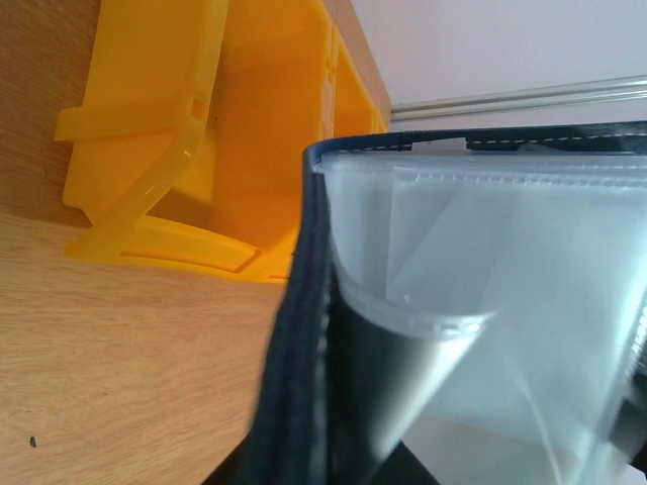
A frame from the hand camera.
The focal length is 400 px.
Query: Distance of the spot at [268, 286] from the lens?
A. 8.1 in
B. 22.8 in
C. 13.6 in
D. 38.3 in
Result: C.
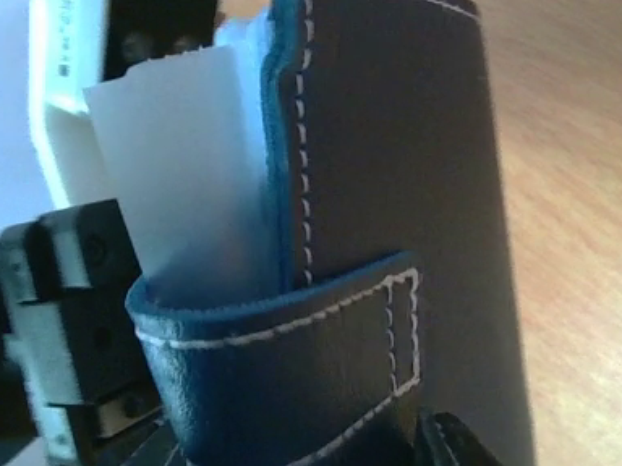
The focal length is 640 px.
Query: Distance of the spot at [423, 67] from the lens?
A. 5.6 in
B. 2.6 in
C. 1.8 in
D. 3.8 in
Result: D.
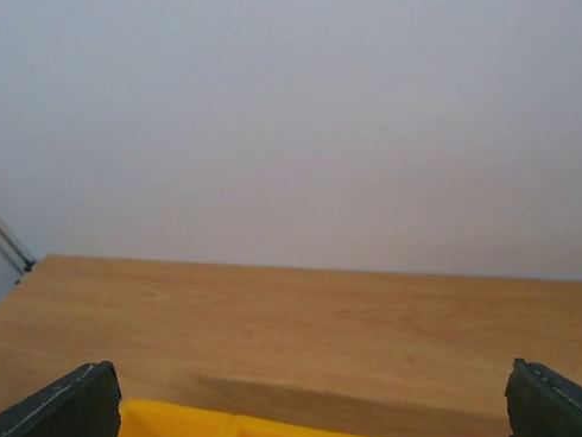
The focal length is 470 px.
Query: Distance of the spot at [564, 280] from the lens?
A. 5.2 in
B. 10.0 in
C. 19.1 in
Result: C.
